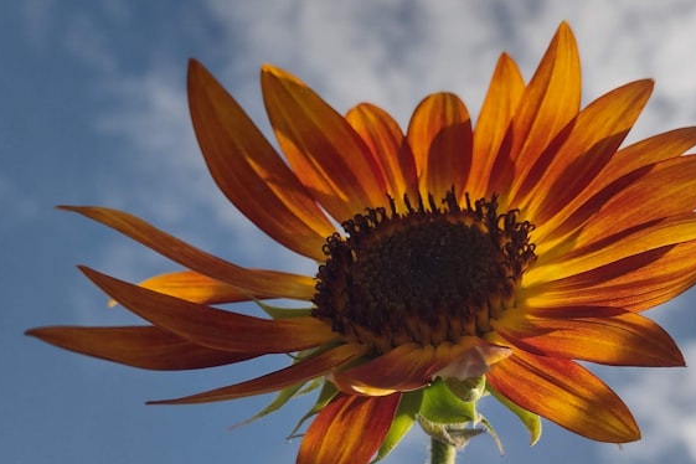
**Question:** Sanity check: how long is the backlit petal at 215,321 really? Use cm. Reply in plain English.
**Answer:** 4.9cm or so.

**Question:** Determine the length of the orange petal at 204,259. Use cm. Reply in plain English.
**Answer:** 5.6cm or so.

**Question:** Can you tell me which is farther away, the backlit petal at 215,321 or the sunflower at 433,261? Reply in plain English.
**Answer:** The sunflower, by depth.

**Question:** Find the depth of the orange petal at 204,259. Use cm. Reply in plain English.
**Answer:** I'd say 25.9cm.

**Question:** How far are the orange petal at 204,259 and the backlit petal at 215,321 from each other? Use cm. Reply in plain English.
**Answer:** About 2.9cm apart.

